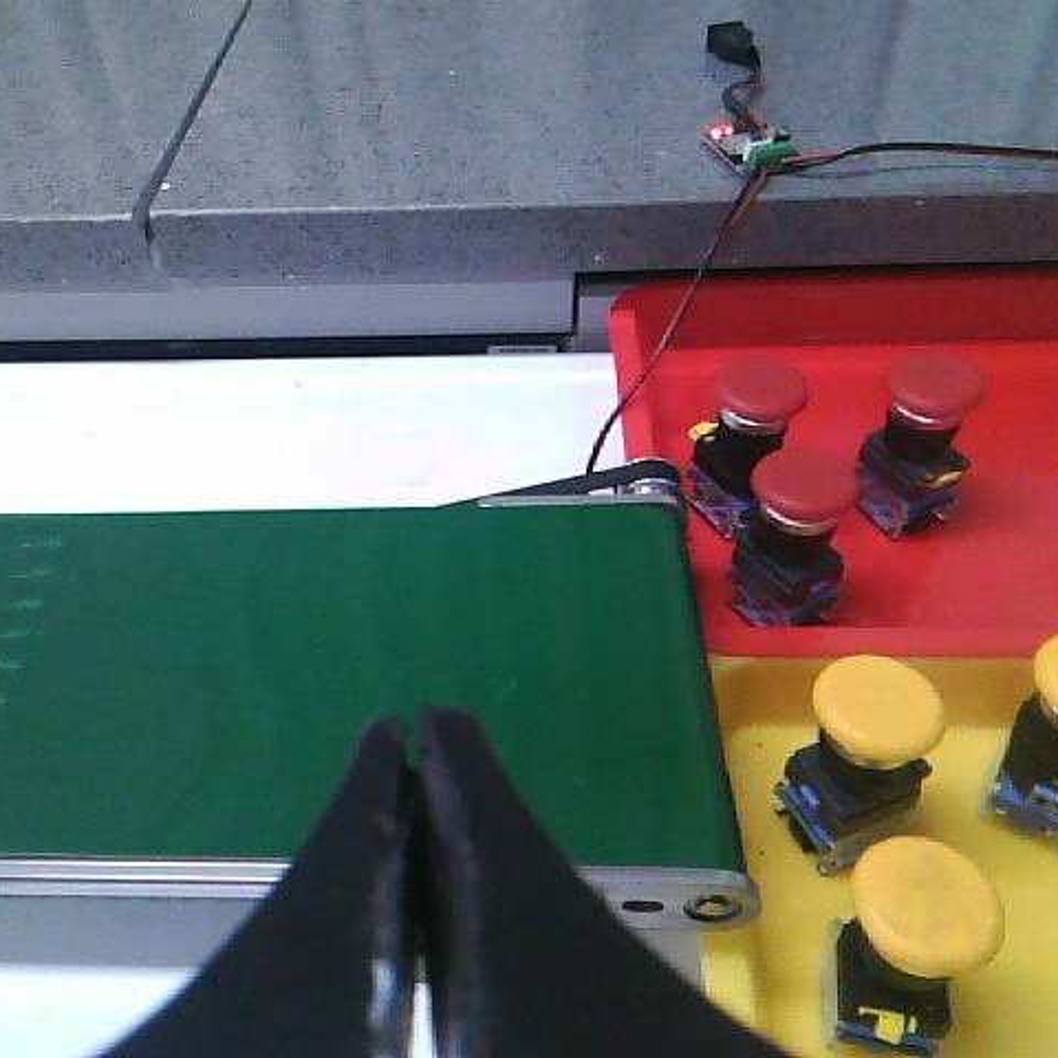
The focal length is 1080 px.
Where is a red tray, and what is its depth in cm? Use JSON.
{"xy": [1023, 563], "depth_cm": 46.1}
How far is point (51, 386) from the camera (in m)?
0.610
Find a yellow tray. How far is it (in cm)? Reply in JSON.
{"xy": [1043, 997], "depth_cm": 33.6}
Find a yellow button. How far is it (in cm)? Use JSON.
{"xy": [926, 904], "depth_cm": 28.6}
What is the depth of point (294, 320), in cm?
61.8
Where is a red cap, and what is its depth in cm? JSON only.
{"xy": [759, 386], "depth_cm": 44.2}
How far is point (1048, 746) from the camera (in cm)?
34.6
